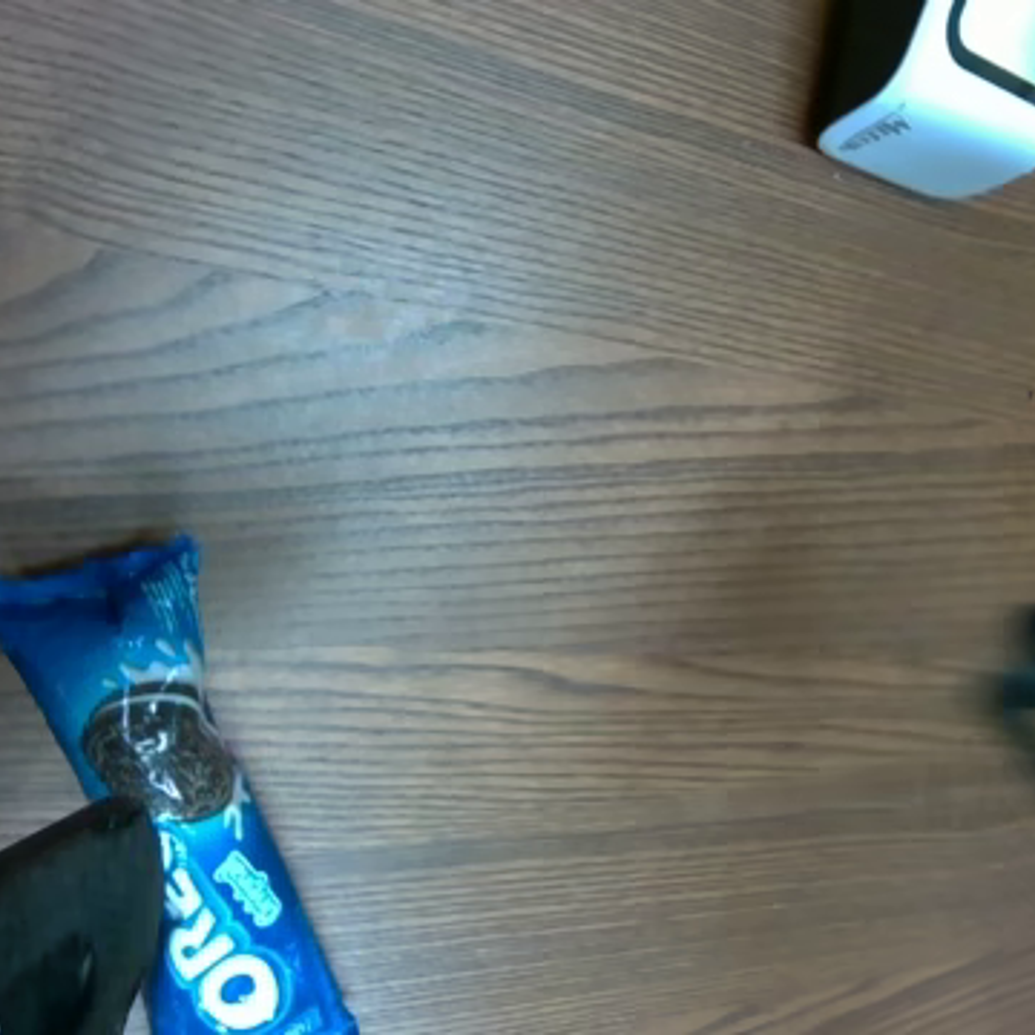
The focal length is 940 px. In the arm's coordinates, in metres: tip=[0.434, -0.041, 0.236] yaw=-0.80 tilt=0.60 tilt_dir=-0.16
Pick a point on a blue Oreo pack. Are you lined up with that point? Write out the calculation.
Blue Oreo pack: at (96, 628)
Spot straight below the gripper: (276, 547)
Gap right in the picture ≈ -0.053 m
Gap up in the picture ≈ -0.016 m
Picture right, in the arm's axes = (cos(yaw), sin(yaw)) = (cos(-0.80), sin(-0.80)) = (0.697, -0.717)
Picture up, in the arm's axes = (-sin(yaw), cos(yaw)) = (0.717, 0.697)
Move = gap right · picture right + gap up · picture up = -0.053 · (0.697, -0.717) + (-0.016) · (0.717, 0.697) = (-0.048, 0.027) m
Goal = tip + move = (0.434, -0.041) + (-0.048, 0.027) = (0.386, -0.014) m
Distance to move = √((-0.048)² + 0.027²) = 0.055 m
Lined up (within 0.02 m)? 0.055 ≥ 0.02, so no
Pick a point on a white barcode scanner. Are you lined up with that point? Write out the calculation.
White barcode scanner: at (958, 73)
Spot straight below the gripper: (276, 547)
Gap right in the picture ≈ 0.231 m
Gap up in the picture ≈ 0.172 m
Picture right, in the arm's axes = (cos(yaw), sin(yaw)) = (cos(-0.80), sin(-0.80)) = (0.697, -0.717)
Picture up, in the arm's axes = (-sin(yaw), cos(yaw)) = (0.717, 0.697)
Move = gap right · picture right + gap up · picture up = 0.231 · (0.697, -0.717) + 0.172 · (0.717, 0.697) = (0.284, -0.046) m
Goal = tip + move = (0.434, -0.041) + (0.284, -0.046) = (0.718, -0.087) m
Distance to move = √(0.284² + (-0.046)²) = 0.288 m
Lined up (within 0.02 m)? 0.288 ≥ 0.02, so no
